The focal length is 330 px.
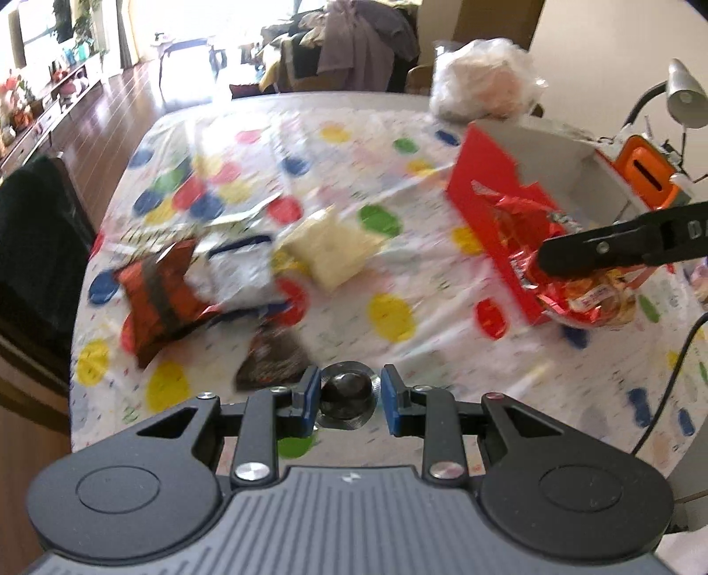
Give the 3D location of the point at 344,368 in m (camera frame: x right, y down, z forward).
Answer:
(-0.003, 0.031, 0.139)

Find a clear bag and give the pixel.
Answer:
(484, 79)

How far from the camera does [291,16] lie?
1.514 metres

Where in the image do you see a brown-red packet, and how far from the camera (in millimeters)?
[159, 292], 211 millimeters

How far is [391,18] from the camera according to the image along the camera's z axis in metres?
1.409

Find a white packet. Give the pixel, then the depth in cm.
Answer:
(241, 277), 25.6 cm

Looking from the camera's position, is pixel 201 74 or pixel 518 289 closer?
pixel 518 289

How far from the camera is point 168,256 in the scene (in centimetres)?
23.2

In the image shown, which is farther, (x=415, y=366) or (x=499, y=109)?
(x=499, y=109)

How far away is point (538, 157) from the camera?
1.257 ft

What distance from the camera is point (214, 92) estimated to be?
2342 mm

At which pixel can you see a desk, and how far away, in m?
[336,146], 0.437 m

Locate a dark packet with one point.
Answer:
[271, 360]

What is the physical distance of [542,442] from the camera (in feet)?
0.209

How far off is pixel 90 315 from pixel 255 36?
4.090m

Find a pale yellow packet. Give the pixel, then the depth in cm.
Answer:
(332, 250), 24.8 cm

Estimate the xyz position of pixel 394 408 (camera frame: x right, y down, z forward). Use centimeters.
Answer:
(1.5, 3.7, 10.4)

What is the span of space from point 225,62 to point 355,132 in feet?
12.034

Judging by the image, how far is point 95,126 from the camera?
1975 millimetres

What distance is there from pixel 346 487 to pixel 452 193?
38.6 cm

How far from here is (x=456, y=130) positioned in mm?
528

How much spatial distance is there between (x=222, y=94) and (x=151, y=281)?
286.1 cm

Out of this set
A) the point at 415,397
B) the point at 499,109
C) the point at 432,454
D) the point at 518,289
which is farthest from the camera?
the point at 499,109
